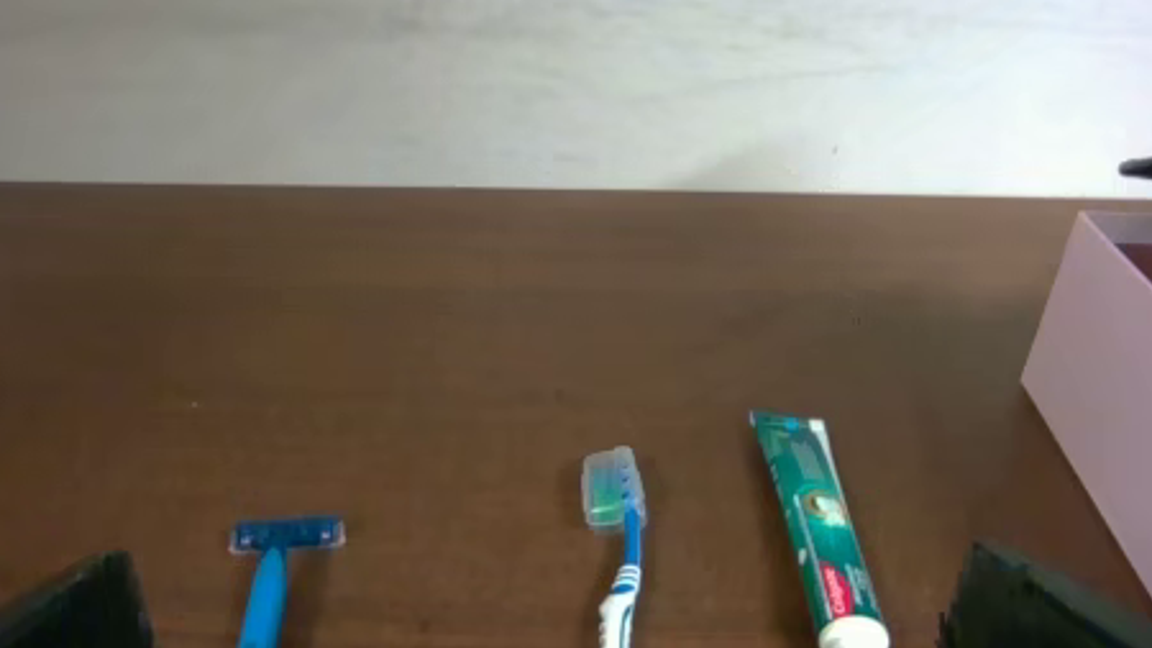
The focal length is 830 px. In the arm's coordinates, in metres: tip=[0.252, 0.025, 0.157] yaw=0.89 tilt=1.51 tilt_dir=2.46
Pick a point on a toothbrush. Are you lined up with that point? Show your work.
Toothbrush: pixel (613, 485)
Where the gripper would land if lowered vertically: below the image
Error right in the image ≈ 0.022 m
Error up in the image ≈ 0.193 m
Image right, in the arm's axes = (cos(yaw), sin(yaw)) = (cos(0.89), sin(0.89)) = (0.629, 0.777)
Image up, in the arm's axes = (-sin(yaw), cos(yaw)) = (-0.777, 0.629)
Move = error right × image right + error up × image up = 0.022 × (0.629, 0.777) + 0.193 × (-0.777, 0.629) = (-0.136, 0.138) m
New position = tip + move = (0.252, 0.025) + (-0.136, 0.138) = (0.116, 0.163) m
Length of the move = √((-0.136)² + 0.138²) = 0.194 m
Lined up (within 0.02 m)? 0.194 ≥ 0.02, so no
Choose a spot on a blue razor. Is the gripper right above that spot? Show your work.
Blue razor: pixel (272, 536)
Where the gripper would land if lowered vertically: below the image
Error right in the image ≈ -0.113 m
Error up in the image ≈ 0.170 m
Image right, in the arm's axes = (cos(yaw), sin(yaw)) = (cos(0.89), sin(0.89)) = (0.629, 0.777)
Image up, in the arm's axes = (-sin(yaw), cos(yaw)) = (-0.777, 0.629)
Move = error right × image right + error up × image up = -0.113 × (0.629, 0.777) + 0.170 × (-0.777, 0.629) = (-0.203, 0.019) m
New position = tip + move = (0.252, 0.025) + (-0.203, 0.019) = (0.049, 0.044) m
Length of the move = √((-0.203)² + 0.019²) = 0.204 m
Lined up (within 0.02 m)? 0.204 ≥ 0.02, so no
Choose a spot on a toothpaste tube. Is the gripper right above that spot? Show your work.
Toothpaste tube: pixel (851, 631)
Where the gripper would land if lowered vertically: below the image
Error right in the image ≈ 0.094 m
Error up in the image ≈ 0.112 m
Image right, in the arm's axes = (cos(yaw), sin(yaw)) = (cos(0.89), sin(0.89)) = (0.629, 0.777)
Image up, in the arm's axes = (-sin(yaw), cos(yaw)) = (-0.777, 0.629)
Move = error right × image right + error up × image up = 0.094 × (0.629, 0.777) + 0.112 × (-0.777, 0.629) = (-0.028, 0.143) m
New position = tip + move = (0.252, 0.025) + (-0.028, 0.143) = (0.224, 0.168) m
Length of the move = √((-0.028)² + 0.143²) = 0.146 m
Lined up (within 0.02 m)? 0.146 ≥ 0.02, so no
